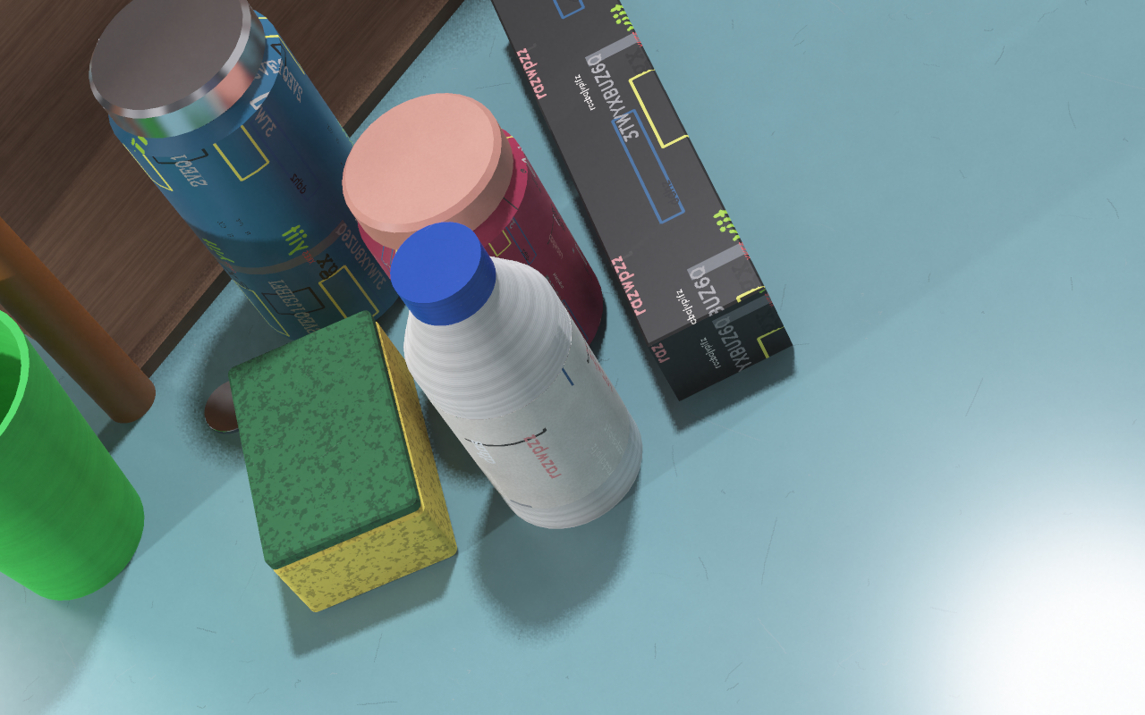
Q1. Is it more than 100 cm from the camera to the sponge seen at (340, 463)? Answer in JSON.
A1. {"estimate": false}

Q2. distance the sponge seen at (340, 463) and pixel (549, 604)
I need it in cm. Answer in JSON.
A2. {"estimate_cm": 8.6}

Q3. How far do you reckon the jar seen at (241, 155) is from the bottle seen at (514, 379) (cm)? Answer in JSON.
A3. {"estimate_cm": 13.2}

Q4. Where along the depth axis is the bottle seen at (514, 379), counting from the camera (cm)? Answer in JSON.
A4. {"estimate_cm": 72.5}

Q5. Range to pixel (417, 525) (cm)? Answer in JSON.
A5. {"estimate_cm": 78.4}

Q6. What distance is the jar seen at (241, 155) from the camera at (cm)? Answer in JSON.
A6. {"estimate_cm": 78.2}

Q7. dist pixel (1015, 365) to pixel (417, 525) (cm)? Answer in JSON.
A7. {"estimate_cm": 20.7}

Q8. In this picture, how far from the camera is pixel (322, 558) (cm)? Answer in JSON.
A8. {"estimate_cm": 78.6}

